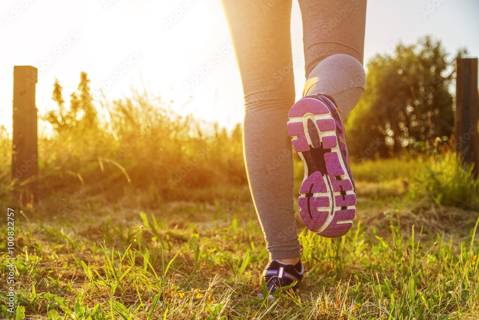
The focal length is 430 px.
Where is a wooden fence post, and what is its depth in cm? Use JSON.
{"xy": [25, 134], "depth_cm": 264.2}
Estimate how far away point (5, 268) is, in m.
1.530
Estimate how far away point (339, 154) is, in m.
1.303
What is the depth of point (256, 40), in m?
1.531
